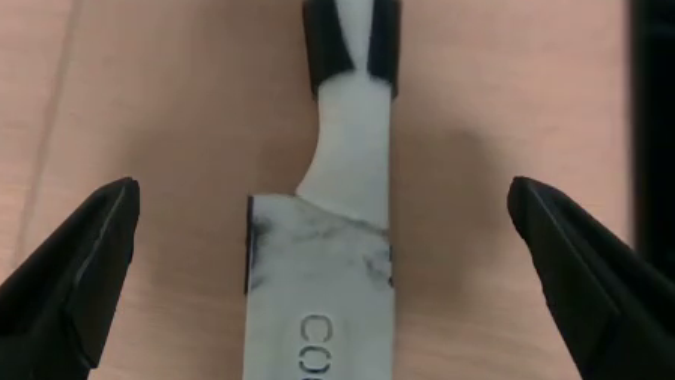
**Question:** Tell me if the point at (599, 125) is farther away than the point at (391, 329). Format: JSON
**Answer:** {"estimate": true}

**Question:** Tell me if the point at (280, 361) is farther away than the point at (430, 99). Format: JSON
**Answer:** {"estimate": false}

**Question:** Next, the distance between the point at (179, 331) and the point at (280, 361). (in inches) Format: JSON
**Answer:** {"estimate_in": 1.3}

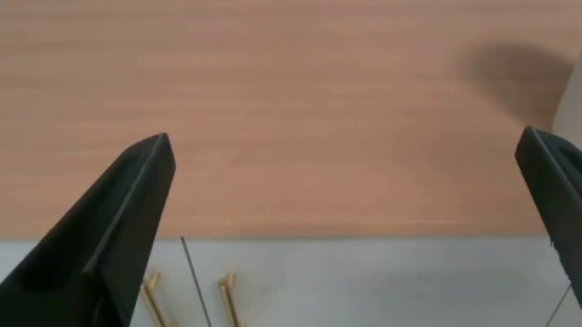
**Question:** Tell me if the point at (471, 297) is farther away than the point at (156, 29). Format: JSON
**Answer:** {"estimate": false}

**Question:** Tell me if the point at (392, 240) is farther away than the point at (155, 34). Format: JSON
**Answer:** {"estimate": false}

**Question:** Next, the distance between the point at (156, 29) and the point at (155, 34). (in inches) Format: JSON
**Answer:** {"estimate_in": 0.7}

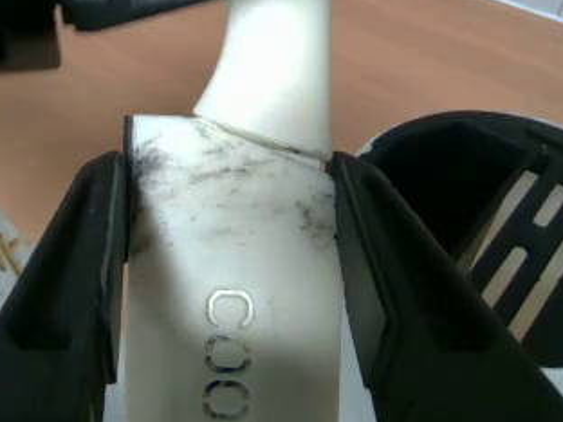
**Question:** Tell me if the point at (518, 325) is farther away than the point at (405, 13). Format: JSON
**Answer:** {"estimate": false}

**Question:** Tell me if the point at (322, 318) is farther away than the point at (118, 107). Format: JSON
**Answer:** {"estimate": false}

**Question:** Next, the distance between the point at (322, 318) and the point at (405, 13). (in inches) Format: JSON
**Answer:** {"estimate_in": 26.8}

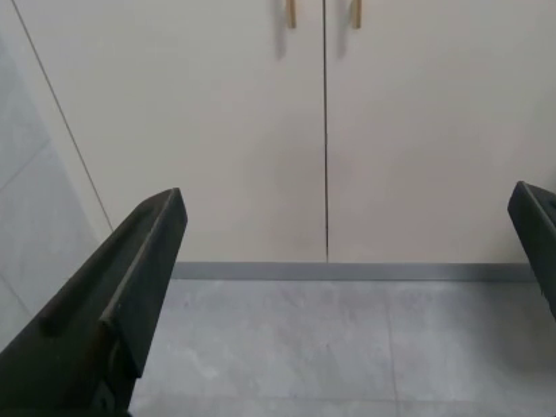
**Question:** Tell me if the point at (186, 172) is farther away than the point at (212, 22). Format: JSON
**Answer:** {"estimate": true}

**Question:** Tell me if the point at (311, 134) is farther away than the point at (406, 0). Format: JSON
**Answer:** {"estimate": true}

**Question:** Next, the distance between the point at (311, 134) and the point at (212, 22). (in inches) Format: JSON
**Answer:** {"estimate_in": 8.4}

